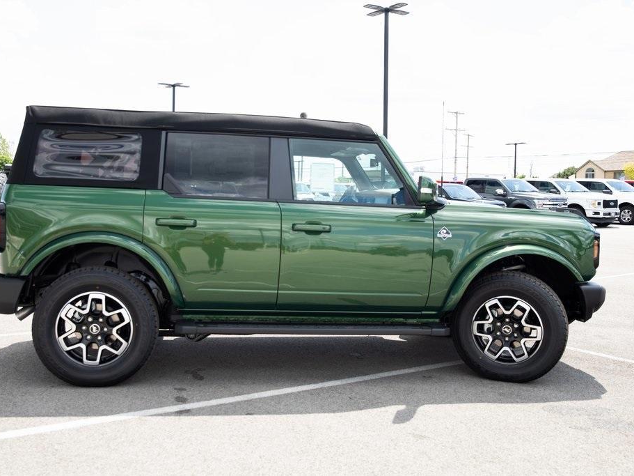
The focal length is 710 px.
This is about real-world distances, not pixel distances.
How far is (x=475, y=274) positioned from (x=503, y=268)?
61 centimetres

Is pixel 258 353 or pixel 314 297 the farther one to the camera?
pixel 258 353

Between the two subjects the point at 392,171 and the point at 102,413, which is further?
the point at 392,171

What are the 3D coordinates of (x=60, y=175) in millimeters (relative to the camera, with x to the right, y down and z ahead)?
(-1795, -438, 4912)

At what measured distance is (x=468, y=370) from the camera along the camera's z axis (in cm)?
548

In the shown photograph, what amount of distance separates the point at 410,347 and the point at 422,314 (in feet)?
3.87

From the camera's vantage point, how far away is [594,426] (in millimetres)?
4211

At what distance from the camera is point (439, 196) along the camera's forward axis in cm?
565

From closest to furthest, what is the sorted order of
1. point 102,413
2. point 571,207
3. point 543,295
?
1. point 102,413
2. point 543,295
3. point 571,207

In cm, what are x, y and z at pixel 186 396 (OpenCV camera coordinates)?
(-86, 105, 465)

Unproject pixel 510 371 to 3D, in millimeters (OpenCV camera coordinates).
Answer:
(1388, 959, 5113)

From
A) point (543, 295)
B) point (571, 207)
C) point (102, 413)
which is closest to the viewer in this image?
point (102, 413)

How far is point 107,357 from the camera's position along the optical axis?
15.8ft

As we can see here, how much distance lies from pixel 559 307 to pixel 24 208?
3792 mm

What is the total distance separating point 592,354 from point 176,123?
13.0 ft

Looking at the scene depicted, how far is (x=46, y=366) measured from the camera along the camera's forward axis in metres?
4.73

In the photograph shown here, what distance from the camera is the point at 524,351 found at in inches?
202

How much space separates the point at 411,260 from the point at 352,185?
704 mm

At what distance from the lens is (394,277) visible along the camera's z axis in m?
5.04

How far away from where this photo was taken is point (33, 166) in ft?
16.0

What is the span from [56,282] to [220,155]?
143cm

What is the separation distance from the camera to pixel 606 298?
9.34 m

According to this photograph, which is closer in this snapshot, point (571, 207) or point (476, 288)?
point (476, 288)
